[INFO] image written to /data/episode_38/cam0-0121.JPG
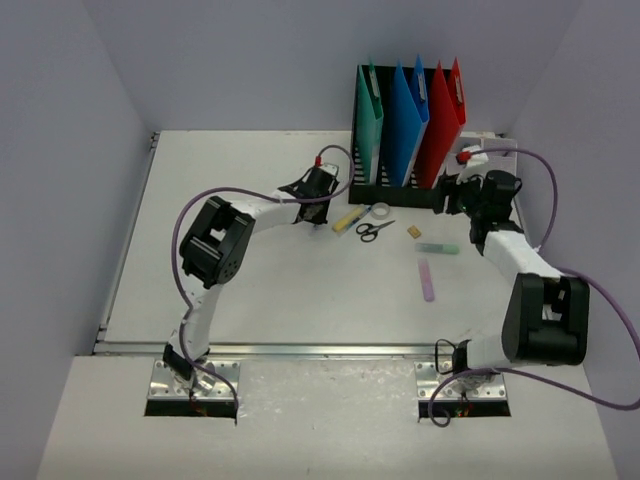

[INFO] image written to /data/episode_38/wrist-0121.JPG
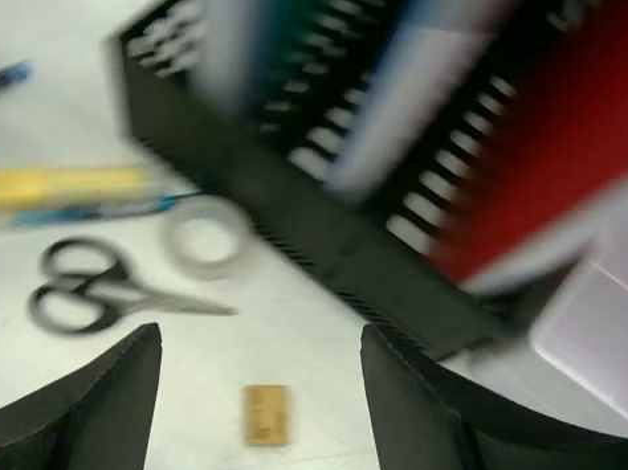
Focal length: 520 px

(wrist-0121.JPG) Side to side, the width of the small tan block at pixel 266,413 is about 0.026 meters.
